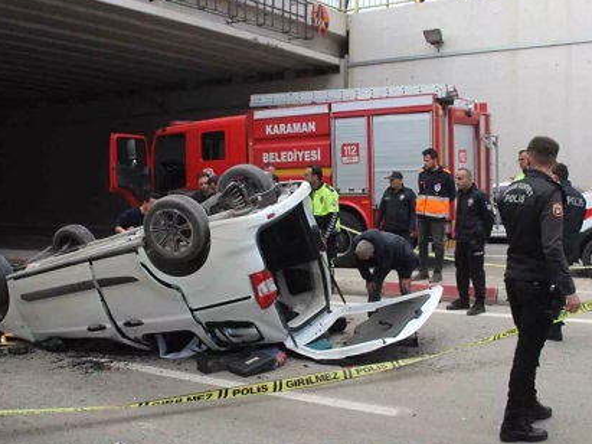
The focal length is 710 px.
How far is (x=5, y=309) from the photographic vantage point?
618 centimetres

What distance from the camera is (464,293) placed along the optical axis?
26.1 ft

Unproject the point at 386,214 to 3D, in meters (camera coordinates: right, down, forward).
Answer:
(1.18, -0.10, 9.28)

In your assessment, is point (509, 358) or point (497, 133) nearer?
point (509, 358)

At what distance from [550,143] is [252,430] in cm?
243

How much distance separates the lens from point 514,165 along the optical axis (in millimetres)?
16691

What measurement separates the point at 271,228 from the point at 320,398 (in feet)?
4.80

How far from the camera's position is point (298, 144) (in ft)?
40.9

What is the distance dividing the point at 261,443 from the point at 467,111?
352 inches

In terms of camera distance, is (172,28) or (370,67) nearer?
(172,28)

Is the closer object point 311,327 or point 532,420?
point 532,420

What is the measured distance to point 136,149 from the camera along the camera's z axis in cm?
1405

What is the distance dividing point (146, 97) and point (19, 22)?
28.1 ft

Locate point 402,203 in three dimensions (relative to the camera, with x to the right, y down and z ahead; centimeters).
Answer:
(138, -23, 919)

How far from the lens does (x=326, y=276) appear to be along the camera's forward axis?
607 cm

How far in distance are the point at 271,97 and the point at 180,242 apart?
8256mm

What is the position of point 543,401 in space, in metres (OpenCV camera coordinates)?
(1.64, 1.19, 4.68)

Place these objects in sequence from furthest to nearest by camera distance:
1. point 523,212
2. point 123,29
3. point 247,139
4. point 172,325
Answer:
point 123,29 > point 247,139 > point 172,325 > point 523,212

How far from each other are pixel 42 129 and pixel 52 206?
2.82 m

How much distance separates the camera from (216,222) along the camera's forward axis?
5.05 metres

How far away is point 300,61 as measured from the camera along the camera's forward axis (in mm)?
18633

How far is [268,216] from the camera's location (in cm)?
502

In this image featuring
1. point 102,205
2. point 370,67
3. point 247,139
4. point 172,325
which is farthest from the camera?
point 102,205
